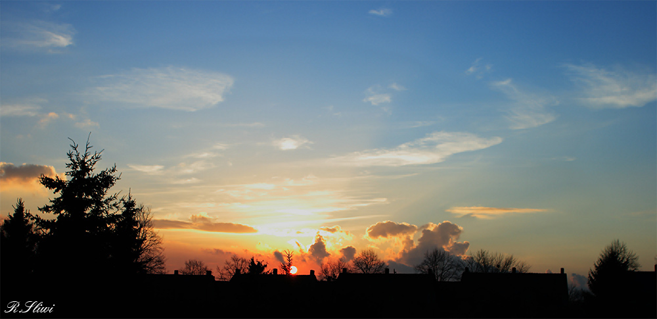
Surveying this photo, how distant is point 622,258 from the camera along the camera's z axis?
4781 centimetres

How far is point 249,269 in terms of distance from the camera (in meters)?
59.2

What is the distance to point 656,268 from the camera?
2078 inches

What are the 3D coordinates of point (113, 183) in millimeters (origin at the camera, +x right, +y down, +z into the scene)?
(-15837, 1789, 32875)

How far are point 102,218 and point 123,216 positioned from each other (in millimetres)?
3573

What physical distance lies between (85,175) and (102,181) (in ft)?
3.87

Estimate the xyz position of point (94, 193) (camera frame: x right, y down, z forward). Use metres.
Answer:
(-16.80, 2.40, 32.03)

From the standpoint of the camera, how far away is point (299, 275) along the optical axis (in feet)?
215

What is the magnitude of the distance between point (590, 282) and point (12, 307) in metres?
54.2

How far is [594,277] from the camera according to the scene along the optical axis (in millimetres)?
48844

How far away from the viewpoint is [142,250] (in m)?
44.0

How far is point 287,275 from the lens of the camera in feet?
211

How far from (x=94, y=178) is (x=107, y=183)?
3.02 feet

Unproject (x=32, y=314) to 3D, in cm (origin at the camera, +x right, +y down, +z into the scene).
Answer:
(-1940, 1012, 2928)

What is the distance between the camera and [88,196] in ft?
105

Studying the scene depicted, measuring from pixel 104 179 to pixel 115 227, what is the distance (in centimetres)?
765

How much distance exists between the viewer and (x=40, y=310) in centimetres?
2912
